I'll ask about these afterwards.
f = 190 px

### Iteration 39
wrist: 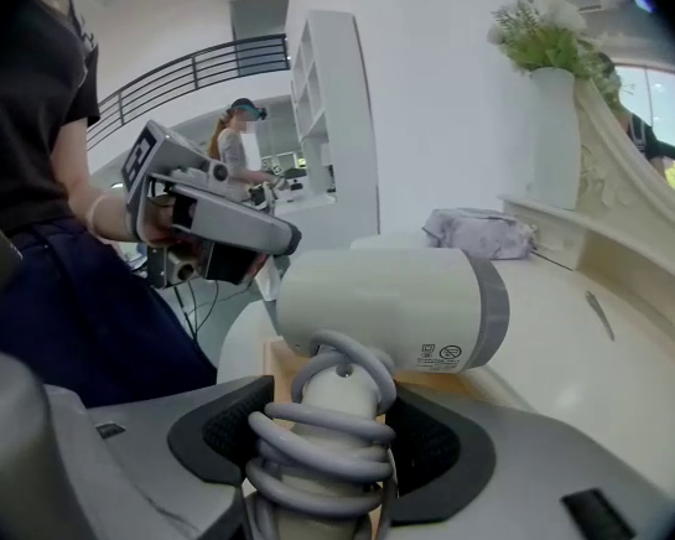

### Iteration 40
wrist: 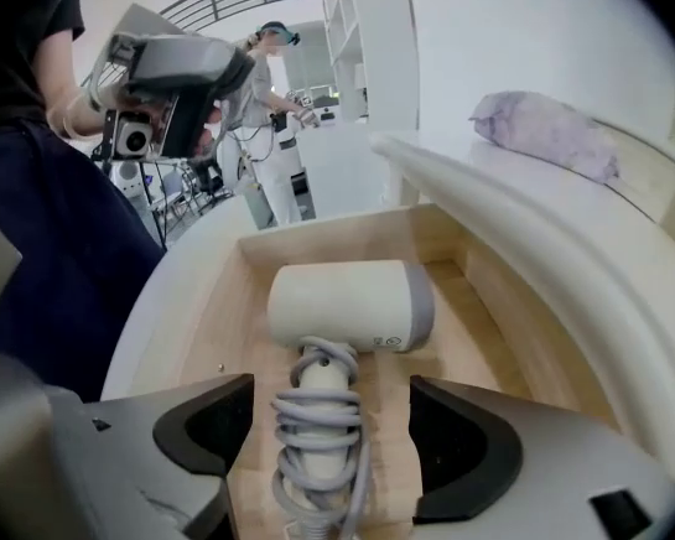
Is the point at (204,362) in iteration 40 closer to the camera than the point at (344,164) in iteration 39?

Yes.

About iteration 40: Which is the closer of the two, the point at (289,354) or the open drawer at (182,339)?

The open drawer at (182,339).

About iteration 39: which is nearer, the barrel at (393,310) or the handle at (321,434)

The handle.

